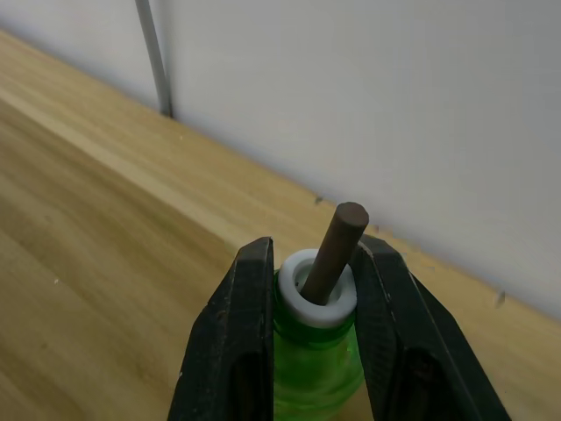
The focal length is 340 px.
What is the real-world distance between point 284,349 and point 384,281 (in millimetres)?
31

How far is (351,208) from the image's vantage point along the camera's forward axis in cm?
7.2

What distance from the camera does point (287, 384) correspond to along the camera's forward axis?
85 millimetres

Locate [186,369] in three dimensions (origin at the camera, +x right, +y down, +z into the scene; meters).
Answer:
(-0.017, 0.028, 0.060)

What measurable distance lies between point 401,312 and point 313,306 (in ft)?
0.07

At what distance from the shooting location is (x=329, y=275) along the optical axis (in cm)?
8.0

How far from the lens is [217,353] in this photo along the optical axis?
0.06 m

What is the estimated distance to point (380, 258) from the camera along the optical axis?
0.08 metres

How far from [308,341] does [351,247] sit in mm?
26

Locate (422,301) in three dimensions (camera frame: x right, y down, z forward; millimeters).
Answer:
(29, 18, 69)

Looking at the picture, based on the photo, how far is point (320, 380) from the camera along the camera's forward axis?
0.08 m

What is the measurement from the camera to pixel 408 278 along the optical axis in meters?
0.07

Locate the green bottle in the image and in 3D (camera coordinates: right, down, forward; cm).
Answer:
(313, 368), at (0.8, 3.8, 8.2)

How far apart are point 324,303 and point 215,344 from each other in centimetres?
3.3

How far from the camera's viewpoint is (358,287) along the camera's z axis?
0.08 m
